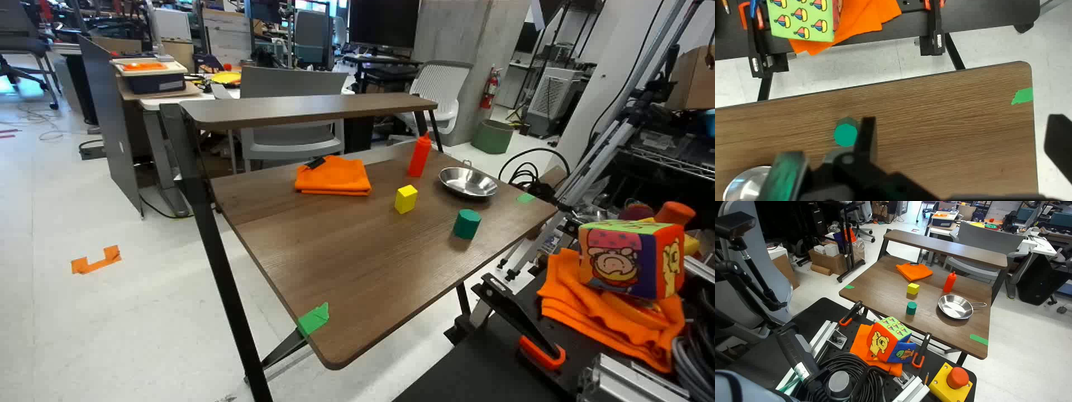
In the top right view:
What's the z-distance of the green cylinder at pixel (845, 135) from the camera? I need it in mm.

504 mm

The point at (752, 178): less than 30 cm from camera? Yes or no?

No

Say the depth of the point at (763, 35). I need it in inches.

20.2 in

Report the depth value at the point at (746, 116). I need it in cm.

53.0 cm

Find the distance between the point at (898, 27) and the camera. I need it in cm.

52.8 cm

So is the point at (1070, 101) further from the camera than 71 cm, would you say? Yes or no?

Yes

